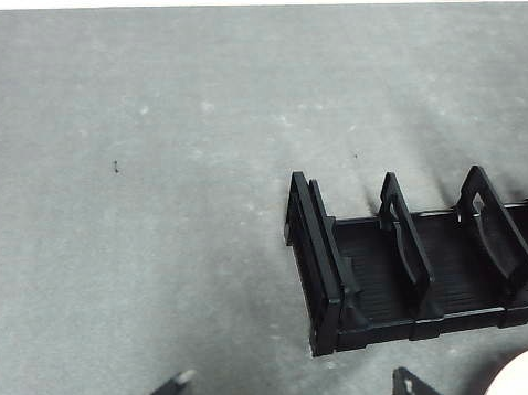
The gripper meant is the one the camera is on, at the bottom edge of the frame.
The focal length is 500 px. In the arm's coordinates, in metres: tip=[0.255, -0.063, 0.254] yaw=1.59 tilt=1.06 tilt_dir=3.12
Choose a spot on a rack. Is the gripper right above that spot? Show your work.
Rack: at (462, 259)
Spot straight below the gripper: below the picture
Gap right in the picture ≈ 0.160 m
Gap up in the picture ≈ 0.228 m
Picture right, in the arm's axes = (cos(yaw), sin(yaw)) = (cos(1.59), sin(1.59)) = (-0.019, 1.000)
Picture up, in the arm's axes = (-sin(yaw), cos(yaw)) = (-1.000, -0.019)
Move = gap right · picture right + gap up · picture up = 0.160 · (-0.019, 1.000) + 0.228 · (-1.000, -0.019) = (-0.231, 0.156) m
Target = tip + move = (0.255, -0.063) + (-0.231, 0.156) = (0.024, 0.093) m
Length of the move = √((-0.231)² + 0.156²) = 0.279 m
Lined up (within 0.02 m)? 0.279 ≥ 0.02, so no
